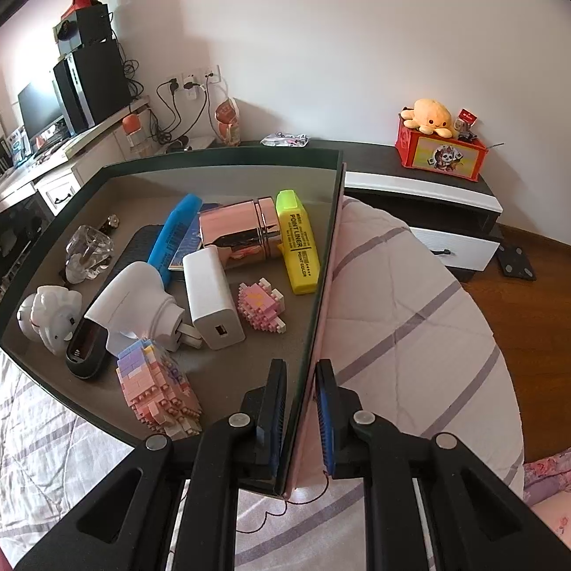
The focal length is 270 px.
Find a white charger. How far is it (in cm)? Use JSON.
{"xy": [211, 299], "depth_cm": 13.8}
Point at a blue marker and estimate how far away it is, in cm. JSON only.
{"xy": [174, 237], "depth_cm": 20.0}
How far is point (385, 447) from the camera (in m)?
0.063
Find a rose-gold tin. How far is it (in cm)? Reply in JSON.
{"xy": [240, 233], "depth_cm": 16.8}
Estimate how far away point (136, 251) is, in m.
0.203
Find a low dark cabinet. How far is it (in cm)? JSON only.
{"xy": [427, 185], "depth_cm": 80.3}
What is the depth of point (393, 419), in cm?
13.5
